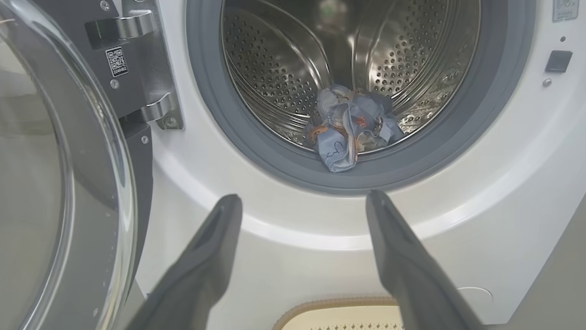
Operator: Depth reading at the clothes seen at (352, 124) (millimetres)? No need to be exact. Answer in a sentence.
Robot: The camera is 442 mm from the clothes seen at (352, 124).
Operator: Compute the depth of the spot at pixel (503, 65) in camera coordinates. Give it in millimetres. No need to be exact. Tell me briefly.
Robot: 301 mm, roughly.
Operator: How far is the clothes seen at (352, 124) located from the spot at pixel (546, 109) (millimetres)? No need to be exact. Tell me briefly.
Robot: About 224 mm, straight-line.
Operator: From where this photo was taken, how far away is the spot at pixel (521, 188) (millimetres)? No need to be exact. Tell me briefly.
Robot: Roughly 366 mm.
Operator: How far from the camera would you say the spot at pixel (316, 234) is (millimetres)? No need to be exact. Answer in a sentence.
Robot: The camera is 431 mm from the spot at pixel (316, 234).
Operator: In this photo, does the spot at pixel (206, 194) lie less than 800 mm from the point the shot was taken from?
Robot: yes
